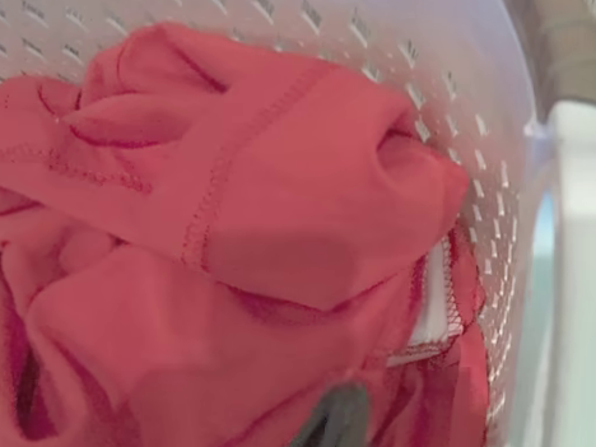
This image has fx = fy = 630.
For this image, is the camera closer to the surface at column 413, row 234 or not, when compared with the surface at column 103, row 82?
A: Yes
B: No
A: Yes
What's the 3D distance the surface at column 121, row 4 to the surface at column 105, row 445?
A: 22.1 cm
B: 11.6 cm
B: 11.6 cm
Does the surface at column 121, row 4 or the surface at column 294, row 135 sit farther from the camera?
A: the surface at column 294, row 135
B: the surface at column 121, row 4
B: the surface at column 121, row 4
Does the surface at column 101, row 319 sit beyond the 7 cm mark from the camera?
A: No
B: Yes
B: Yes
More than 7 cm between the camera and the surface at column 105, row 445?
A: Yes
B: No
A: Yes
